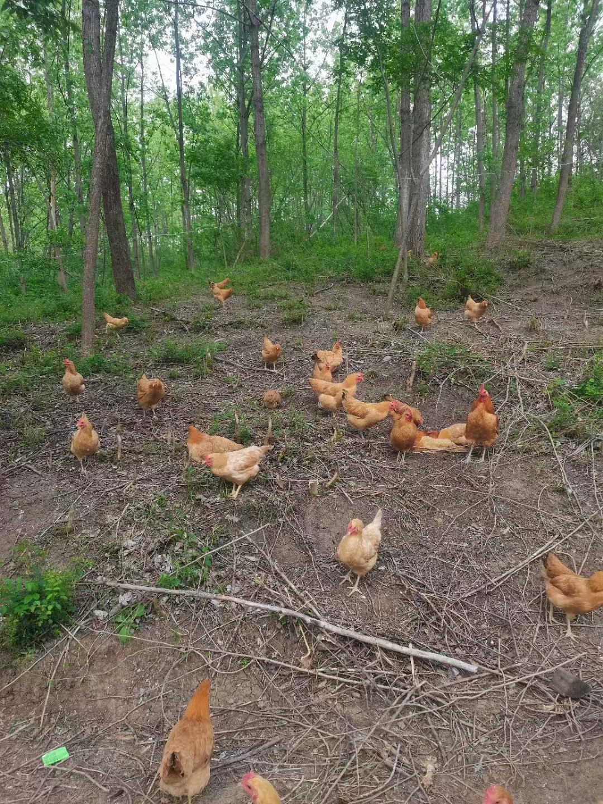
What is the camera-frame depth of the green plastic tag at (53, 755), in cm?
271.9
